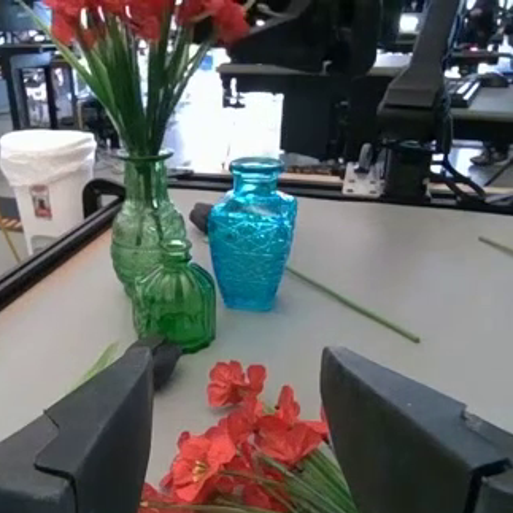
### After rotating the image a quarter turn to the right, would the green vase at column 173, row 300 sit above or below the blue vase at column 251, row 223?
above

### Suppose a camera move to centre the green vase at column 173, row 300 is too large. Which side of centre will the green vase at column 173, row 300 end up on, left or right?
right

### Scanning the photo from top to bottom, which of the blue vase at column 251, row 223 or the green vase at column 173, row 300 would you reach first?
the blue vase

